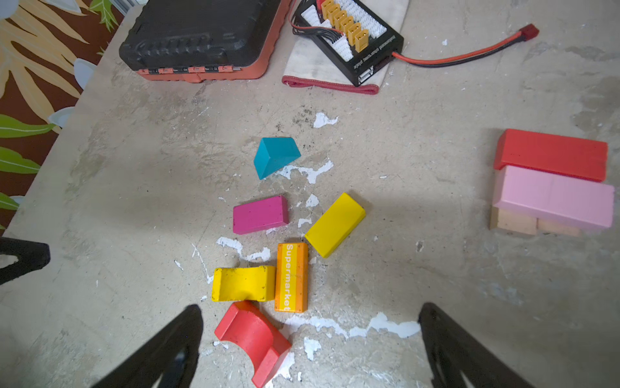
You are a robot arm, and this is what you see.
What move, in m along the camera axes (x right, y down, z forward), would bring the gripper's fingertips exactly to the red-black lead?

(0.168, -0.188, 0.143)

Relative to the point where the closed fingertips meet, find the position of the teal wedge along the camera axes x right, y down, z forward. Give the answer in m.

(-0.037, -0.089, 0.150)

